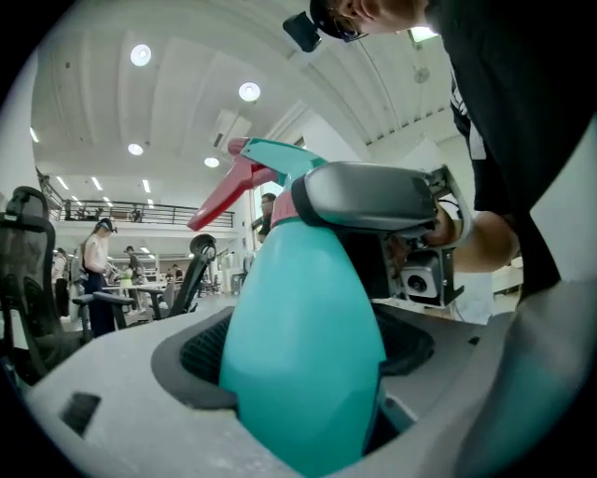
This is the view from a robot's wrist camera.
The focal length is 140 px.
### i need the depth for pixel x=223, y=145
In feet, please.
12.4ft

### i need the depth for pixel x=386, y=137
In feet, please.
6.0ft

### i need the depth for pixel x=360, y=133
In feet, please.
5.9ft

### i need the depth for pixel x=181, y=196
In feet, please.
14.3ft

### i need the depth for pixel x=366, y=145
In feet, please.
6.6ft

